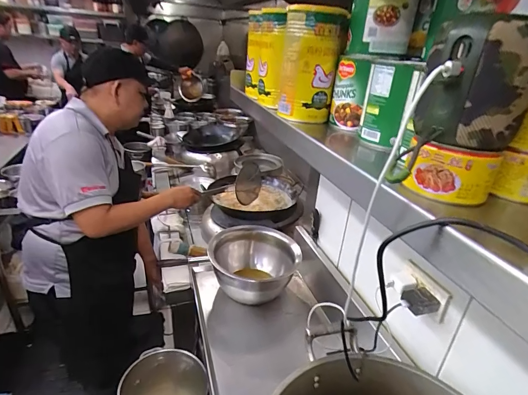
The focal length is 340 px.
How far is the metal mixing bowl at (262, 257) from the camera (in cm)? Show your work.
Opposite edges: (207, 255), (302, 255)
True size ≈ 31.4 cm
Size in pixels = 302 - 207 = 95 px
Depth = focal length × true size / size in pixels = 340 × 31.4 / 95 = 112.4 cm
